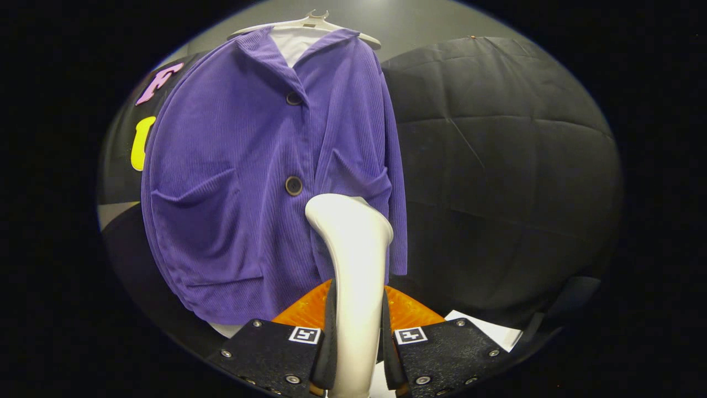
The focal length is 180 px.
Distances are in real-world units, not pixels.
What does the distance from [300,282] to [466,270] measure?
23.27 inches

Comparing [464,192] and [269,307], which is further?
[464,192]

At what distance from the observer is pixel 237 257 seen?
0.556 feet

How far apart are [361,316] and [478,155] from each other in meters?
0.599

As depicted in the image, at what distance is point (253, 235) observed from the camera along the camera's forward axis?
0.175 m

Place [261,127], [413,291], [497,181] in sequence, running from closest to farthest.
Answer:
1. [261,127]
2. [497,181]
3. [413,291]

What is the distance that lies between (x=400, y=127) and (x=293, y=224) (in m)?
0.706

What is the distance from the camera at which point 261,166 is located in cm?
17.1

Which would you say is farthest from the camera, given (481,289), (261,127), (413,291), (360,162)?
(413,291)

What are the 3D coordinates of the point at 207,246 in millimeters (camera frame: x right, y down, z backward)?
(-177, 54, -153)

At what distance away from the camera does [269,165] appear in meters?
0.173

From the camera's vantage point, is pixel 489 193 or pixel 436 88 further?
pixel 436 88

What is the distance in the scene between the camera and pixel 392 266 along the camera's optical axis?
0.310m

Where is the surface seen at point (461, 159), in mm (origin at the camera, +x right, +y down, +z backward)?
(348, -179, -520)

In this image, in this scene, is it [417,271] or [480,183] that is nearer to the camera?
[480,183]

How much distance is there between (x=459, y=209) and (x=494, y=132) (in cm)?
32.5

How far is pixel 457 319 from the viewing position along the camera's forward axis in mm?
66

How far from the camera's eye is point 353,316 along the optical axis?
0.100 m

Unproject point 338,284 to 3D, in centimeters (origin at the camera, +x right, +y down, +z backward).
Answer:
(-1.5, 6.7, -12.2)

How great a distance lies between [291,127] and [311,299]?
0.639ft

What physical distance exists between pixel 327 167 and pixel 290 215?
7.5cm

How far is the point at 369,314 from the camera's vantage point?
10.1 cm

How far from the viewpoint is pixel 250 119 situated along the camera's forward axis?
0.517 feet
